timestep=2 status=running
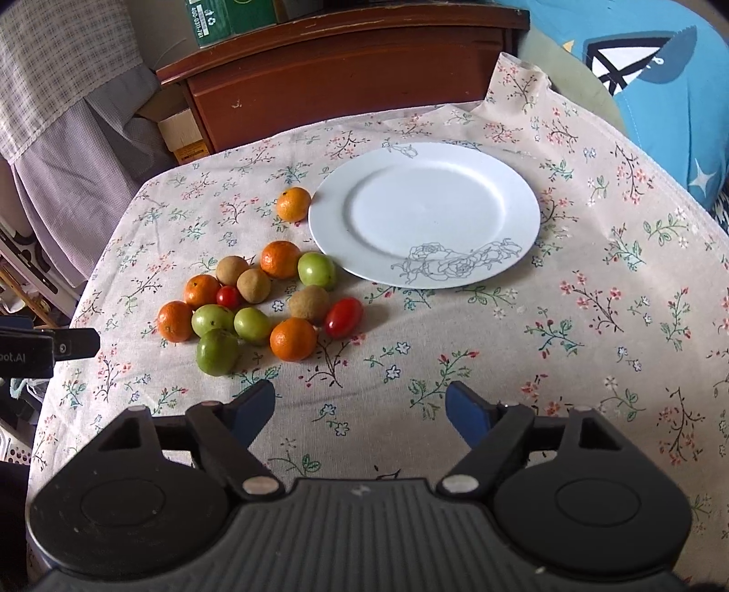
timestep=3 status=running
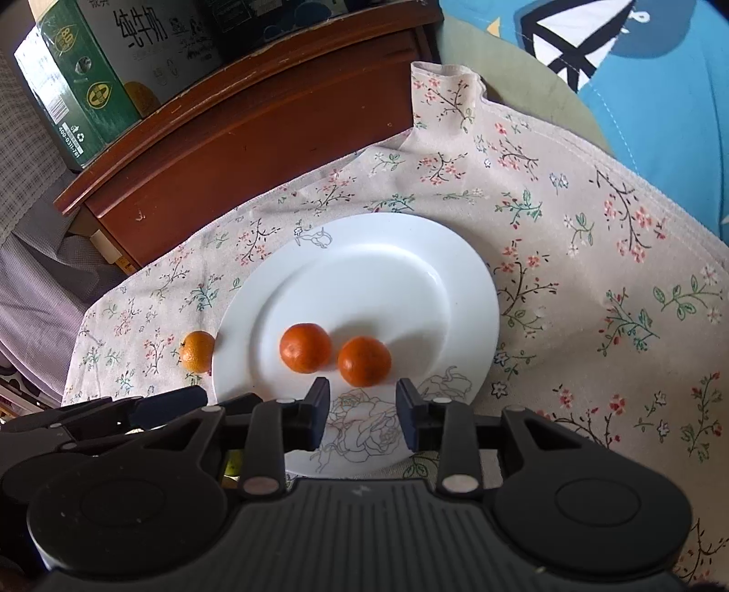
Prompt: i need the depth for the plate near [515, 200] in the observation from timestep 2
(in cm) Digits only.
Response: 27

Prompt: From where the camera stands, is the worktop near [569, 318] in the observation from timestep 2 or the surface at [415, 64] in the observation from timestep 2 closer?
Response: worktop near [569, 318] in the observation from timestep 2

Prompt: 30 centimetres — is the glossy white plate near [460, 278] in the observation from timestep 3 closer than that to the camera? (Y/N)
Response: Y.

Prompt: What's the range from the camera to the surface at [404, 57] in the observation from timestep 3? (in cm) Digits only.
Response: 28

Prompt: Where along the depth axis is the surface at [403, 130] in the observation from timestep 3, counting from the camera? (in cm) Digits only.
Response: 34

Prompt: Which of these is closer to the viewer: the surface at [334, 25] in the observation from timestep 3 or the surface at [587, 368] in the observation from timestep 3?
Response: surface at [587, 368] in the observation from timestep 3

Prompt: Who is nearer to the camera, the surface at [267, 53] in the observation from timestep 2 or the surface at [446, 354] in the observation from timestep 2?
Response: surface at [446, 354] in the observation from timestep 2

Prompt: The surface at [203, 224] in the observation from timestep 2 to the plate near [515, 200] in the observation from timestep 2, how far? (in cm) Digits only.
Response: 32

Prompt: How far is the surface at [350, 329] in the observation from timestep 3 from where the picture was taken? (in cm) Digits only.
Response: 23

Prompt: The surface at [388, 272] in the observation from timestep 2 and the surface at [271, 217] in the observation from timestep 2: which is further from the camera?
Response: surface at [271, 217] in the observation from timestep 2

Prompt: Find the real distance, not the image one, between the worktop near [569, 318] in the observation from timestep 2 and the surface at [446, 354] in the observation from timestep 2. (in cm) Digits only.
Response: 9

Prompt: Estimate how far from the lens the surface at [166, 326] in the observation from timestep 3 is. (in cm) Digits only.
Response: 31

